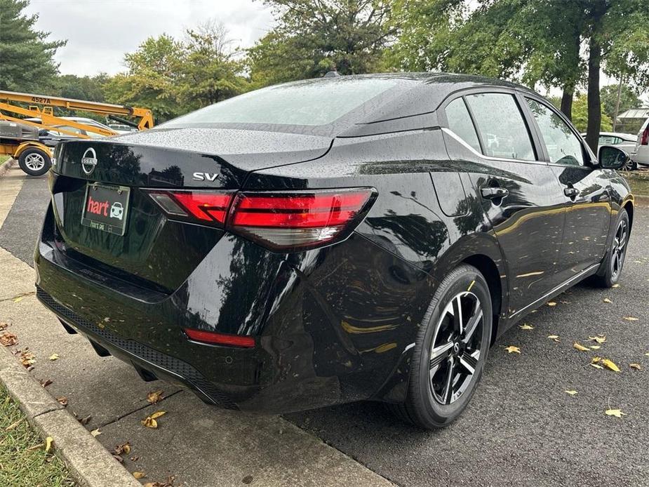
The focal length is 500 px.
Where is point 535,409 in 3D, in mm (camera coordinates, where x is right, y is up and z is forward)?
(1038, -816, 2473)

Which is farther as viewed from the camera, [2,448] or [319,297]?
[2,448]

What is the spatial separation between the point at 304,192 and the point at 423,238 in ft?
1.85

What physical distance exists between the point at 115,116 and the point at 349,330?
1534cm

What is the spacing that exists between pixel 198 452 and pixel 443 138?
170 centimetres

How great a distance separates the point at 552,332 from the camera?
3.46 meters

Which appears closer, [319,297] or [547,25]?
[319,297]

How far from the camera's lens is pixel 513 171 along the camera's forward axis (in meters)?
2.57

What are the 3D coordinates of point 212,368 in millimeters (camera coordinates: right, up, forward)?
(-363, -406, 1639)

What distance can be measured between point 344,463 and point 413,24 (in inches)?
593

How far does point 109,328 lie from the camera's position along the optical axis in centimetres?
191

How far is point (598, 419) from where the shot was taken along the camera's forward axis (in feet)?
7.85

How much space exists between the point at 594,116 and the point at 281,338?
15.3 metres

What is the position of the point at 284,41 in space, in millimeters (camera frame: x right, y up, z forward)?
(-2178, 11024, 27391)

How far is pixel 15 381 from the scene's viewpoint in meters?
2.51

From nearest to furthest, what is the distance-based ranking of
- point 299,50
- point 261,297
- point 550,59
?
point 261,297 → point 550,59 → point 299,50

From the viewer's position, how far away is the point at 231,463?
80.7 inches

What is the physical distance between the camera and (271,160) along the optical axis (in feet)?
5.39

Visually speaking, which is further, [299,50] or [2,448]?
[299,50]

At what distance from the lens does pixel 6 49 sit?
3306 cm

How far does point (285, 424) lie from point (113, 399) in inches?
36.2

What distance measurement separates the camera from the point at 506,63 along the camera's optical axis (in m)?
12.5

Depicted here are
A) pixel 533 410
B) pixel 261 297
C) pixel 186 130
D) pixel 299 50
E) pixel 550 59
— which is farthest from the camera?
pixel 299 50
